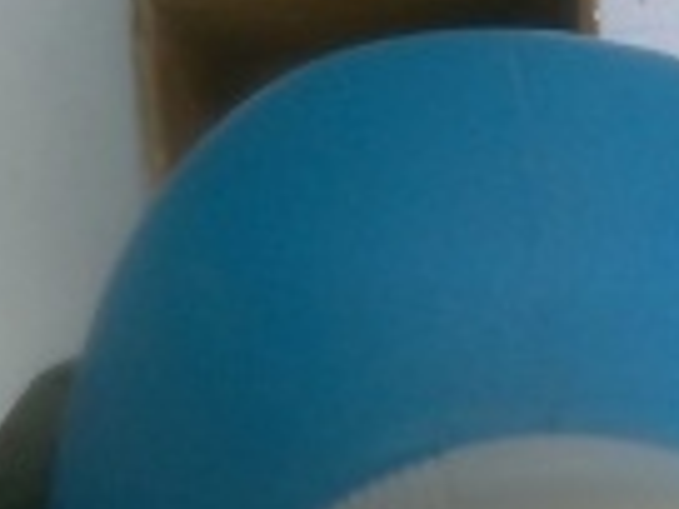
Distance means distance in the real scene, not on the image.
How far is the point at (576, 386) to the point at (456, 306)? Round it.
1 centimeter.
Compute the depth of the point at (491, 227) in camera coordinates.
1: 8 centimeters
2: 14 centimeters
1
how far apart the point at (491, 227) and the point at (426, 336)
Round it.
1 centimeter.
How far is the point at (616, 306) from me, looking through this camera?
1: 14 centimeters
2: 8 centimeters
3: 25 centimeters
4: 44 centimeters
2
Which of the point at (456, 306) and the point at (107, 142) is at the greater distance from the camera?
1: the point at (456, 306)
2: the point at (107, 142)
2
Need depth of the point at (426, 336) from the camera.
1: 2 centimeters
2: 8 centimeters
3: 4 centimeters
2
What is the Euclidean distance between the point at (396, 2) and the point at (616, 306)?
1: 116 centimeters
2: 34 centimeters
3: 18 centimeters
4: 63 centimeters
3
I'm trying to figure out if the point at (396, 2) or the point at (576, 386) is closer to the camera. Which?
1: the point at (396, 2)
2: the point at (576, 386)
2
